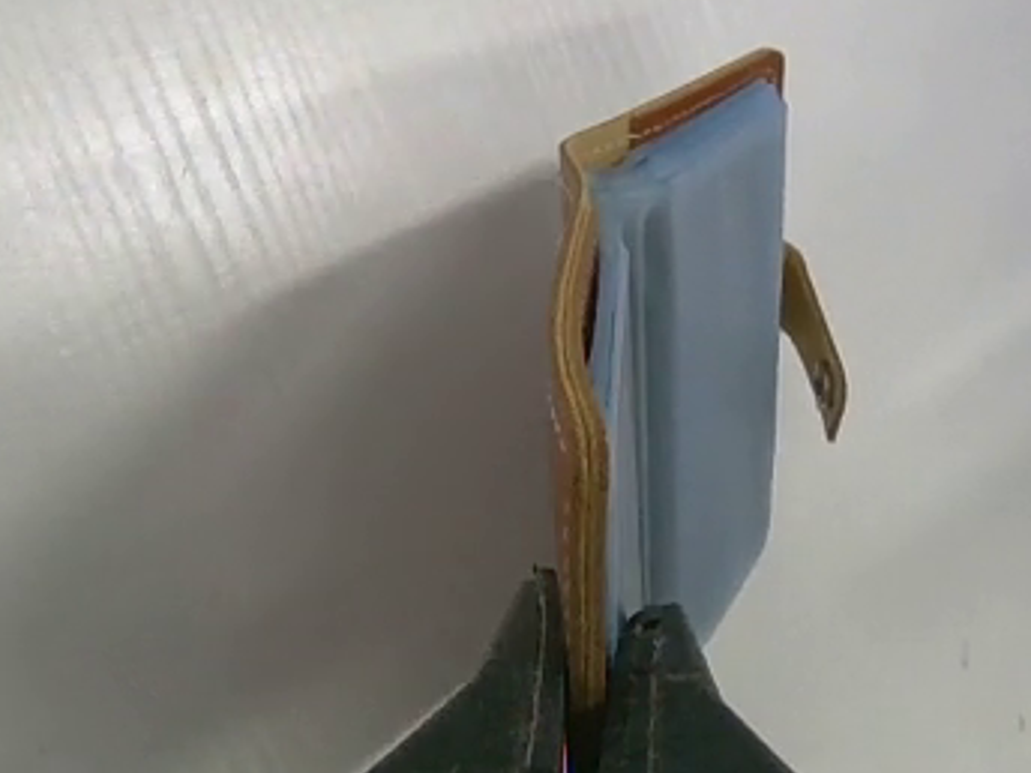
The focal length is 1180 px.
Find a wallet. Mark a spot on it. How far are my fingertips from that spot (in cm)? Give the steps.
Where the fingertips would meet: at (628, 630), depth ≈ 14.9 cm
Wallet: at (681, 286), depth ≈ 17.3 cm
Forward = object depth - fingertip depth = 17.3 - 14.9 = 2.4 cm
Right of the fingertips ≈ 0.7 cm
Down from the fingertips ≈ -4.7 cm
Distance = √(forward² + right² + down²) = √(2.4² + 0.7² + (-4.7)²) = 5.3 cm
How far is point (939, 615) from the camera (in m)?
0.325
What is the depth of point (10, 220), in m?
0.176
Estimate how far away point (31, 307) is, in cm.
17.8
